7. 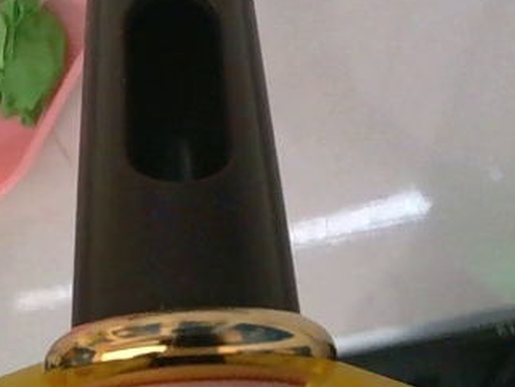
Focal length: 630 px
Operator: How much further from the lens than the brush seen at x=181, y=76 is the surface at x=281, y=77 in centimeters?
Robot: 18.3 cm.
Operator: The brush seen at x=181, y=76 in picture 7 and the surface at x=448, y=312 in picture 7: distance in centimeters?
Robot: 23.9 cm.
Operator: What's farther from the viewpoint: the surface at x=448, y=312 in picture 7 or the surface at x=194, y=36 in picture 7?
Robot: The surface at x=448, y=312 in picture 7.
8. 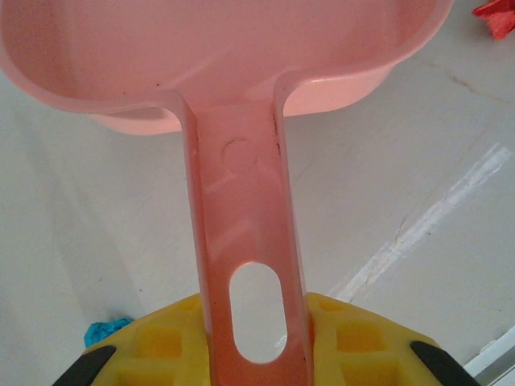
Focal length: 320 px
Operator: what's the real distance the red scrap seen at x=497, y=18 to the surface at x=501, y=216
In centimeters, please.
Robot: 10.0 cm.
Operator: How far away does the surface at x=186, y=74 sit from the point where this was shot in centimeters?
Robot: 11.4 cm.
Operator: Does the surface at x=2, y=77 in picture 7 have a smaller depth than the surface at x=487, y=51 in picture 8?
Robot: No.
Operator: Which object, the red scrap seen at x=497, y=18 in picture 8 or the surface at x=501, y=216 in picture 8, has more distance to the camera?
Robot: The surface at x=501, y=216 in picture 8.
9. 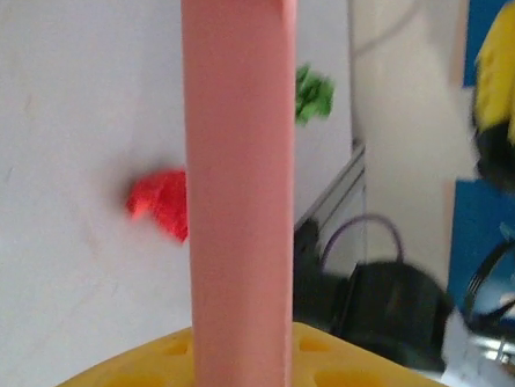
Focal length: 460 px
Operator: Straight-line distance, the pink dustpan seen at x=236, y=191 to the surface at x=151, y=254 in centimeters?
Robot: 22.5 cm.
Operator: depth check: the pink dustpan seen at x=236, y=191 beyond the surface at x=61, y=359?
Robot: No.
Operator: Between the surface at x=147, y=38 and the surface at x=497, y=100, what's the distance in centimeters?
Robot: 18.4 cm.
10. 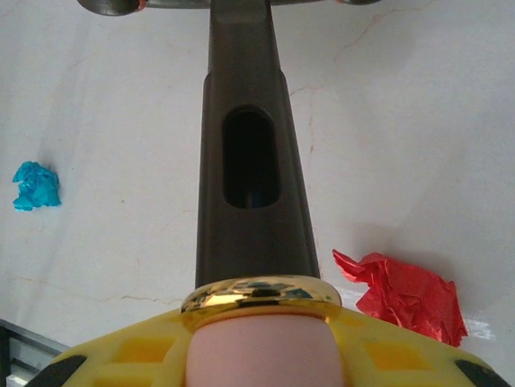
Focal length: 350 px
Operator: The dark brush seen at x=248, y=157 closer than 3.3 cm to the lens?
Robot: No.
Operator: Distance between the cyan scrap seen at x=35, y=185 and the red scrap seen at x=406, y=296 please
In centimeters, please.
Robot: 29.6 cm.
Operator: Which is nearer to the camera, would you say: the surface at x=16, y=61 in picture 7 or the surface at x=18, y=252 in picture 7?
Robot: The surface at x=16, y=61 in picture 7.
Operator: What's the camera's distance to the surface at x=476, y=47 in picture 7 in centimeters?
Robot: 25.5 cm.
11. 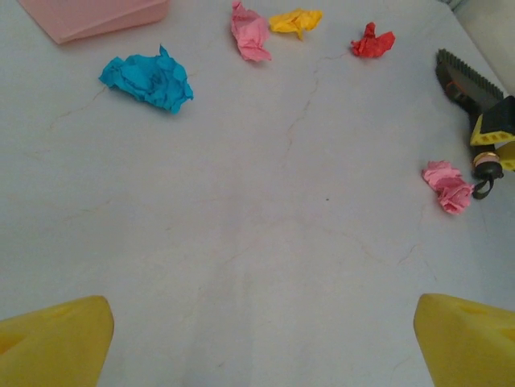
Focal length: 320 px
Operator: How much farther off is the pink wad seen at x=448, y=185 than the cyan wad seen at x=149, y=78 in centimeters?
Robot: 10.9 cm.
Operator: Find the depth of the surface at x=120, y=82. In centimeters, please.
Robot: 23.0 cm.
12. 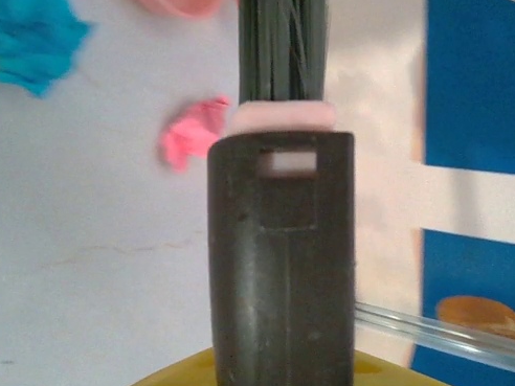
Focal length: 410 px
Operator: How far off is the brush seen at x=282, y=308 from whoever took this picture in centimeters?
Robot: 5.0 cm.
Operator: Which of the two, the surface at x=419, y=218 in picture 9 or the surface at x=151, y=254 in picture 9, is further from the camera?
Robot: The surface at x=419, y=218 in picture 9.
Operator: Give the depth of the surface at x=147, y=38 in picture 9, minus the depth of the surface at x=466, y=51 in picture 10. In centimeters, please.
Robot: 7.7 cm.
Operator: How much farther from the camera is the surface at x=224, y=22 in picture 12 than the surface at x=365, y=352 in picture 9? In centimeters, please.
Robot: 27.4 cm.
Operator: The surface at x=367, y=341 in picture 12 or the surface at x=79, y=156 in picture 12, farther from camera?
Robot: The surface at x=367, y=341 in picture 12.
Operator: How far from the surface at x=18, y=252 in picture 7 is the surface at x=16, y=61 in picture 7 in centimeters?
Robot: 9.6 cm.
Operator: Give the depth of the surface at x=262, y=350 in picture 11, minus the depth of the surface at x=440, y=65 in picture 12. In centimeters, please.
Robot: -25.9 cm.
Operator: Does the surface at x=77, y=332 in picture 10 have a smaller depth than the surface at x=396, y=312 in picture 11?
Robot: No.
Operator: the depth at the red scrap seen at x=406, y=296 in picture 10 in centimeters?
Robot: 17.0 cm.
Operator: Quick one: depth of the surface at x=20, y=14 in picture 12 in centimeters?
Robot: 19.7 cm.
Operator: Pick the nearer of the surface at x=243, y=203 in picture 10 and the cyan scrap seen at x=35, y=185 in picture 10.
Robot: The surface at x=243, y=203 in picture 10.
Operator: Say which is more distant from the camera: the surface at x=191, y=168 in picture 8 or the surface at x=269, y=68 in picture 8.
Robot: The surface at x=269, y=68 in picture 8.
